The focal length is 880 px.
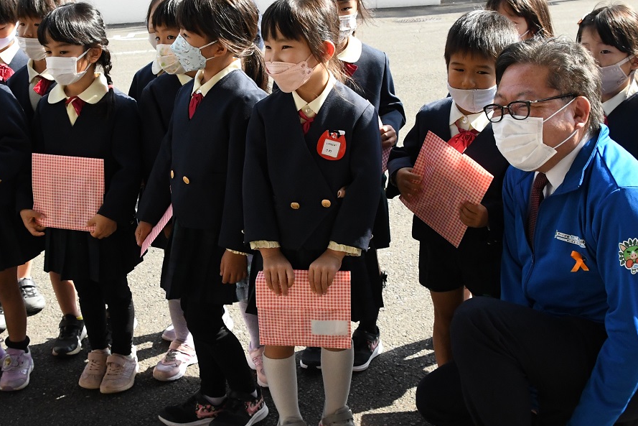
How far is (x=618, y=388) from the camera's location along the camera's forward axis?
93.7 inches

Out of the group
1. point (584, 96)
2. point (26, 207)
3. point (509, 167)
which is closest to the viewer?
point (584, 96)

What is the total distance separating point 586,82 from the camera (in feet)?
8.33

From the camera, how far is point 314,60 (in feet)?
9.21

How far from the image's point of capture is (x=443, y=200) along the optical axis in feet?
9.89

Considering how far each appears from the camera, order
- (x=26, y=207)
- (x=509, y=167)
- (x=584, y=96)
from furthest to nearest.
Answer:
(x=26, y=207) → (x=509, y=167) → (x=584, y=96)

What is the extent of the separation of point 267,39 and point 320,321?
93 cm

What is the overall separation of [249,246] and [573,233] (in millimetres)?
1062

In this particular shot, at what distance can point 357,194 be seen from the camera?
280 centimetres

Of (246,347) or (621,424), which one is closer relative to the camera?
(621,424)

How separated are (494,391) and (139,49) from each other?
1056 cm

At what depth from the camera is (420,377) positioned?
12.0ft

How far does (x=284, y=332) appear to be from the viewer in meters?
2.89

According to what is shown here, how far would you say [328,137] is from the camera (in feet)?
9.18

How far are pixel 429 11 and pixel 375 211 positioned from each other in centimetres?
1289

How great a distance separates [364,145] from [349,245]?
323 mm

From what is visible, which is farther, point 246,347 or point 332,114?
point 246,347

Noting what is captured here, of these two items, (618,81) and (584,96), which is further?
(618,81)

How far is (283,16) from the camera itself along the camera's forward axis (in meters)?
2.78

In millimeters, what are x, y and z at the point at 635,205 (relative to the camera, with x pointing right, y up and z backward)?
(860, 22, -2399)

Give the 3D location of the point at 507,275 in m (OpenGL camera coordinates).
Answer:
(0.62, -0.21, -2.90)

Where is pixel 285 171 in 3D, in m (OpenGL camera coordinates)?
(-0.11, 0.13, -2.82)

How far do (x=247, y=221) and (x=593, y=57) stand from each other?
1.24 metres
